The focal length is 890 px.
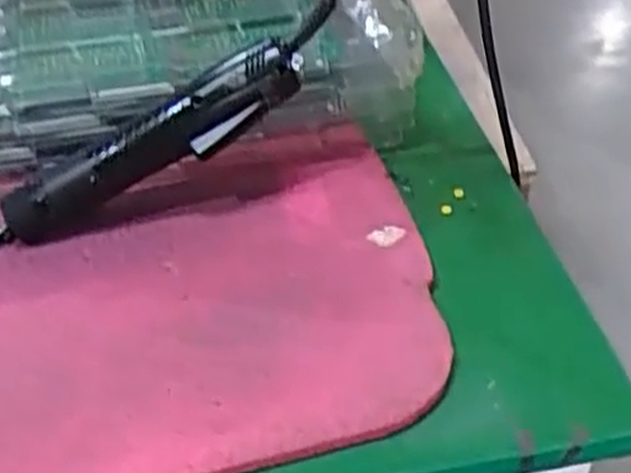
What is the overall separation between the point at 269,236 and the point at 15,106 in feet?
0.611

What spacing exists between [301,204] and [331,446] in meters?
0.187

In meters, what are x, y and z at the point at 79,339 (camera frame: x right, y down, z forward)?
(-0.128, 0.056, 0.489)

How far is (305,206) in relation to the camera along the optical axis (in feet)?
1.904

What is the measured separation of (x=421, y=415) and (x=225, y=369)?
0.347 ft

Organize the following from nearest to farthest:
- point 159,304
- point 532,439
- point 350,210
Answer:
point 532,439, point 159,304, point 350,210

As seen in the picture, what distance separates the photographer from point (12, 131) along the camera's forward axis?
0.580 metres

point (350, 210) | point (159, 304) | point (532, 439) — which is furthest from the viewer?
point (350, 210)

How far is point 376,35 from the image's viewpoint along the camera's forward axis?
1.784 feet

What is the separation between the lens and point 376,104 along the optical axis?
628 millimetres

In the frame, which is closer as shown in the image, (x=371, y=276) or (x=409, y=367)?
(x=409, y=367)

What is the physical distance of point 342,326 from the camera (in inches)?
19.68

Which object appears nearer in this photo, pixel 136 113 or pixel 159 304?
pixel 159 304

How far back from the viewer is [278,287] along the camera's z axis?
20.69 inches

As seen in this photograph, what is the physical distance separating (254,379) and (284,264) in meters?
0.093

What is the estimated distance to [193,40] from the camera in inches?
25.37

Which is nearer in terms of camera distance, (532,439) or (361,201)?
(532,439)

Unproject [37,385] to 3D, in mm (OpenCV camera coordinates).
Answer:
(-145, 78, 469)

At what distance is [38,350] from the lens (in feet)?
1.590

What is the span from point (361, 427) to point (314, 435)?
2.4cm

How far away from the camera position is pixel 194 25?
668 millimetres

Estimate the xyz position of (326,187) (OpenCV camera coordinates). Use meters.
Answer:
(0.007, -0.033, 0.595)

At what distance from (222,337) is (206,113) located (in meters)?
0.150
